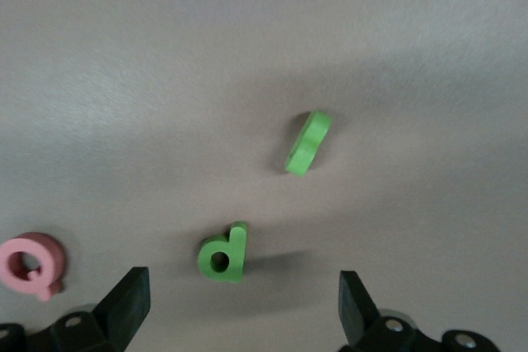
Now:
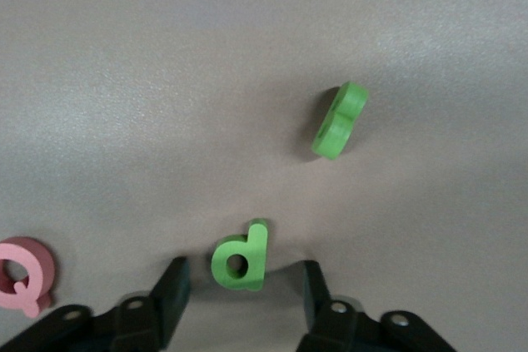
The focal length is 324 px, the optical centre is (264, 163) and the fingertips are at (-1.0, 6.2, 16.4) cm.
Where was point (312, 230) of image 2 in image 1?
[285, 232]
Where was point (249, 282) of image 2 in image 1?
[230, 275]
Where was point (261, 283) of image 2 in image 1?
[241, 276]
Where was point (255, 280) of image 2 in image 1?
[235, 274]
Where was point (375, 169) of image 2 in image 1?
[339, 182]
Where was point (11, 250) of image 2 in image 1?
[25, 244]
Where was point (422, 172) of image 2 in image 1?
[381, 185]
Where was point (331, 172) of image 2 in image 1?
[302, 184]
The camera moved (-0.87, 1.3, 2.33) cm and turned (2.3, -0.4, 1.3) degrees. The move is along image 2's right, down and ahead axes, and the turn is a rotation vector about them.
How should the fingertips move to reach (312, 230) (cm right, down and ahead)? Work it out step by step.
Same point in image 1: (285, 232)
Lens distortion: small
With the camera's turn undone = (285, 232) rotated by (-2.3, 0.4, -1.3) degrees = (289, 245)
Disparity in x = 289 - 312 = -23 px
Pixels from centre = 289 - 264 = 25 px
Depth = (focal length · move right - pixels from centre · move ahead) / disparity = (324 · (-0.87) - 25 · 2.33) / (-23) = (-281.88 - 58.25) / (-23) = -340.13 / (-23) = 14.8 cm
Right of the camera = (x - centre x) · depth / focal length = (312 - 264) · 14.8 / 324 = 2.2 cm
Down from the camera = (y - centre y) · depth / focal length = (230 - 163) · 14.8 / 324 = 3.1 cm
From the fingertips = (right, down, depth) - fingertips = (2.2, 3.1, 14.8) - (-1.0, 6.2, 16.4) = (3.2, -3.1, -1.6) cm
Would closing now pinch that exact spot? no
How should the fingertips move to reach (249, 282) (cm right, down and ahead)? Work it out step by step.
Same point in image 1: (230, 275)
Lens distortion: small
With the camera's turn undone = (230, 275) rotated by (-2.3, 0.4, -1.3) degrees = (235, 290)
Disparity in x = 235 - 249 = -14 px
Pixels from centre = 235 - 264 = -29 px
Depth = (focal length · move right - pixels from centre · move ahead) / disparity = (324 · (-0.87) - (-29) · 2.33) / (-14) = (-281.88 - (-67.57)) / (-14) = -214.31 / (-14) = 15.3 cm
Right of the camera = (x - centre x) · depth / focal length = (249 - 264) · 15.3 / 324 = -0.7 cm
Down from the camera = (y - centre y) · depth / focal length = (282 - 163) · 15.3 / 324 = 5.6 cm
From the fingertips = (right, down, depth) - fingertips = (-0.7, 5.6, 15.3) - (-1.0, 6.2, 16.4) = (0.3, -0.6, -1.1) cm
Would closing now pinch that exact spot? yes
